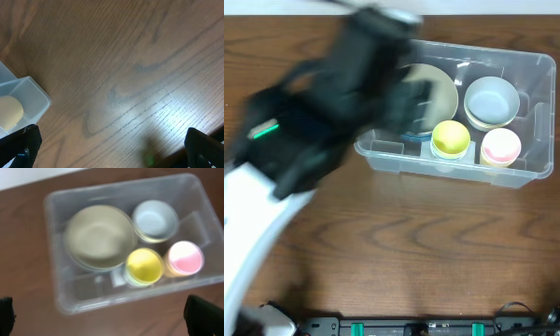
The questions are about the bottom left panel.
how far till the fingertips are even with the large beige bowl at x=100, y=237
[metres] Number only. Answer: 0.381
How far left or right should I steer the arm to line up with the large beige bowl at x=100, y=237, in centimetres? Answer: 1.1 to the right
